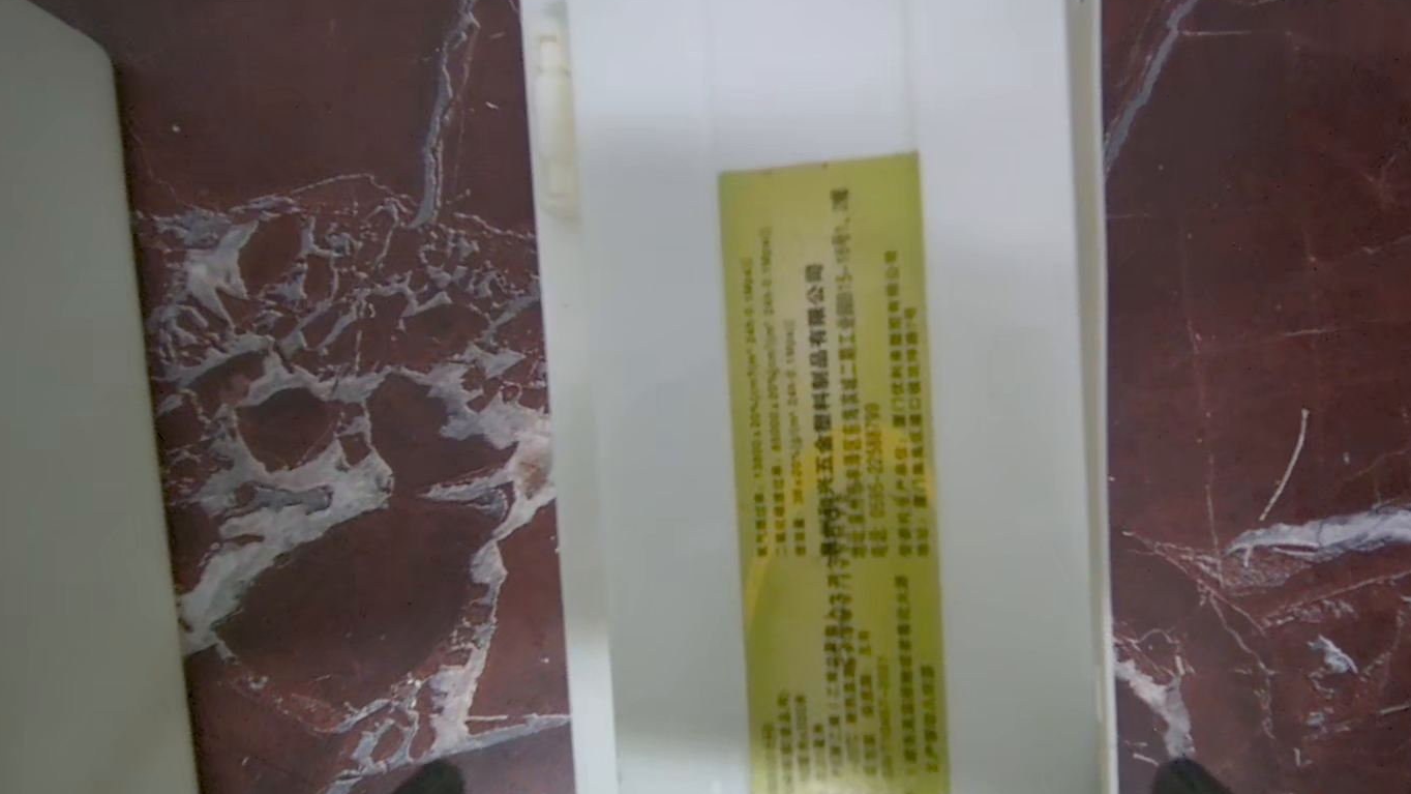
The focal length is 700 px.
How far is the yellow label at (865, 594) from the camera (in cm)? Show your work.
Physical size ≈ 3.0 cm
Opposite edges: (744, 601), (938, 591)
Size in pixels = √((938 - 744)² + (601 - 591)²) = 194 px
Depth = focal length · physical size / size in pixels = 700 · 3.0 / 194 = 10.8 cm
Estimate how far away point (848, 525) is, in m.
0.107
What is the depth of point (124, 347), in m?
0.184
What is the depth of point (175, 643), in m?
0.188
